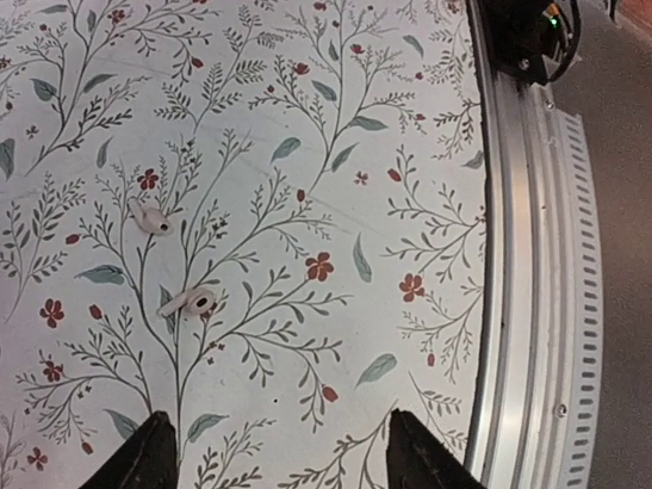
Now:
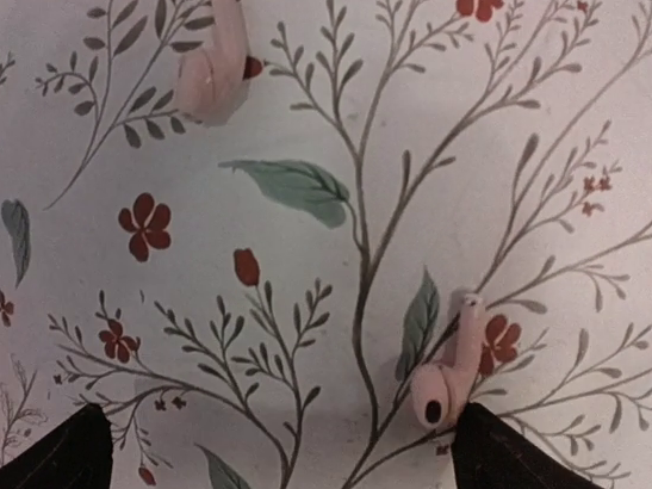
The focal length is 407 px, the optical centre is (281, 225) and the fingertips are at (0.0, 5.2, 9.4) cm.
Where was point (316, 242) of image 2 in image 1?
[116, 292]
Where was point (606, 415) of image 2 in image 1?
[290, 315]
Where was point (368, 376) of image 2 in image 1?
[158, 337]
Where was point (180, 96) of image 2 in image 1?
[52, 256]
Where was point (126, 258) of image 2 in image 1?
[47, 329]
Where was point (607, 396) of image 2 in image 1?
[282, 306]
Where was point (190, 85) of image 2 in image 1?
[54, 251]
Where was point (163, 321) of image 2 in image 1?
[70, 350]
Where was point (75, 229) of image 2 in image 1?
[21, 326]
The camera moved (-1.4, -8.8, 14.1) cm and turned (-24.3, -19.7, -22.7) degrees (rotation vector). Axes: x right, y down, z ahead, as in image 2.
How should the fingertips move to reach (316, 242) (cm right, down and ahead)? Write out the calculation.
Match in image 1: (116, 292)
Lens distortion: small
Without the rotation = (116, 292) rotated by (24.3, 19.7, 22.7) degrees = (280, 80)
Disparity in y = 80 - 242 = -162 px
Pixels from centre = 80 - 225 = -145 px
Depth = (focal length * move down - pixels from centre * move ahead) / disparity = (407 * (-8.8) - (-145) * 14.1) / (-162) = (-3581.6 - (-2044.5)) / (-162) = -1537.1 / (-162) = 9.5 cm
Right of the camera = (x - centre x) * depth / focal length = (316 - 281) * 9.5 / 407 = 0.8 cm
Down from the camera = (y - centre y) * depth / focal length = (242 - 225) * 9.5 / 407 = 0.4 cm
Offset = (right, down, depth) - fingertips = (0.8, 0.4, 9.5) - (0.0, 5.2, 9.4) = (0.8, -4.8, 0.1) cm
Between the fingers? no
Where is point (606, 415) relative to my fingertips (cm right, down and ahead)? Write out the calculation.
Match in image 1: (290, 315)
Lens distortion: too large to triangulate
Estimated depth ~ 8.6 cm
Right of the camera ~ 9.8 cm
Down from the camera ~ 5.7 cm
Offset = (right, down, depth) - fingertips = (9.8, 5.7, 8.6) - (0.0, 5.2, 9.4) = (9.8, 0.5, -0.8) cm
Between the fingers? no
